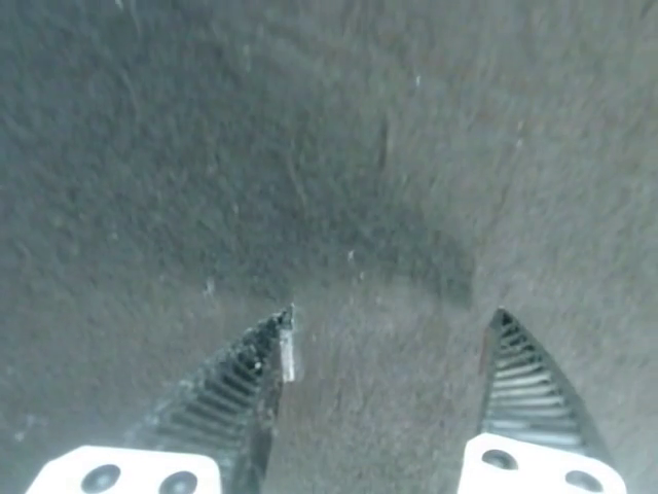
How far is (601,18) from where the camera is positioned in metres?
0.118

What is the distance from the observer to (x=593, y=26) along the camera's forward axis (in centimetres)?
11.9

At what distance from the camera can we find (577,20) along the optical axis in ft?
0.388
